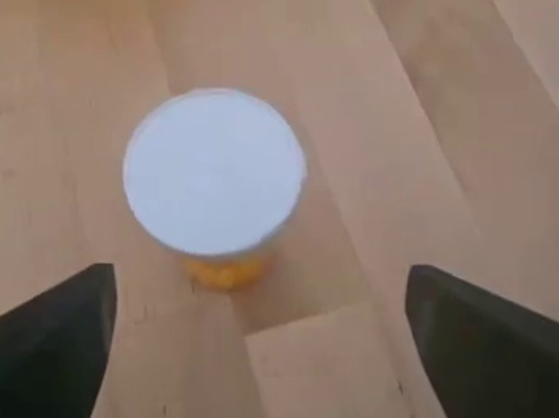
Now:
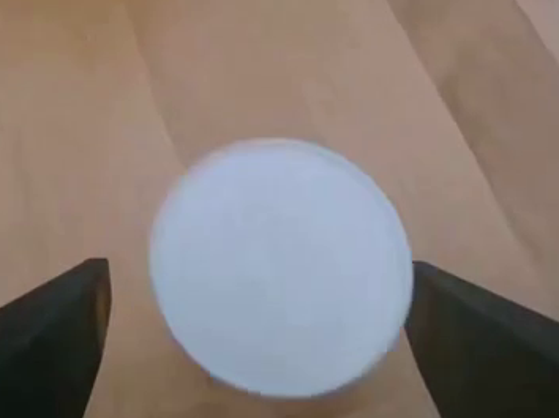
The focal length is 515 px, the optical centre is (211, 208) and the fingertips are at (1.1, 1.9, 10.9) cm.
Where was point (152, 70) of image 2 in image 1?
[164, 52]
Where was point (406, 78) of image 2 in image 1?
[376, 56]
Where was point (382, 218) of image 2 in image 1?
[293, 159]
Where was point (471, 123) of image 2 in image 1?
[430, 94]
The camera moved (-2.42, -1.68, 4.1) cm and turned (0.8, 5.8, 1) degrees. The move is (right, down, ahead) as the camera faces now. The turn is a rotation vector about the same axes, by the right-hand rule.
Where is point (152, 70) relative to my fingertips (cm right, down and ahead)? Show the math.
Match in image 1: (164, 52)
Lens distortion: small
Corrected for the turn = (164, 52) rotated by (-0.8, -5.8, -1) degrees = (108, 59)
Shift in x = 108 − 152 = -44 px
Pixels from centre = 108 − 211 = -103 px
Depth = (focal length × move right − pixels from centre × move ahead) ÷ shift = (515 × (-2.42) − (-103) × 4.1) ÷ (-44) = (-1246.3 − (-422.3)) ÷ (-44) = -824 ÷ (-44) = 18.7 cm
Right of the camera = (x − centre x) × depth ÷ focal length = (152 − 211) × 18.7 ÷ 515 = -2.1 cm
Down from the camera = (y − centre y) × depth ÷ focal length = (70 − 208) × 18.7 ÷ 515 = -5.0 cm
From the fingertips = (right, down, depth) − fingertips = (-2.1, -5.0, 18.7) − (1.1, 1.9, 10.9) = (-3.2, -6.9, 7.8) cm
Would the fingertips close on that exact spot? no
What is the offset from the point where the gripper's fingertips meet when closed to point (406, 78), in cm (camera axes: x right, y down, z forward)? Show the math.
Match in image 1: (376, 56)
Lens distortion: small
Corrected for the turn = (376, 56) rotated by (-0.8, -5.8, -1) degrees = (317, 65)
Shift in x = 317 − 406 = -89 px
Pixels from centre = 317 − 211 = 106 px
Depth = (focal length × move right − pixels from centre × move ahead) ÷ shift = (515 × (-2.42) − 106 × 4.1) ÷ (-89) = (-1246.3 − 434.6) ÷ (-89) = -1680.9 ÷ (-89) = 18.9 cm
Right of the camera = (x − centre x) × depth ÷ focal length = (406 − 211) × 18.9 ÷ 515 = 7.2 cm
Down from the camera = (y − centre y) × depth ÷ focal length = (78 − 208) × 18.9 ÷ 515 = -4.8 cm
From the fingertips = (right, down, depth) − fingertips = (7.2, -4.8, 18.9) − (1.1, 1.9, 10.9) = (6.1, -6.7, 8.0) cm
Would the fingertips close on that exact spot? no
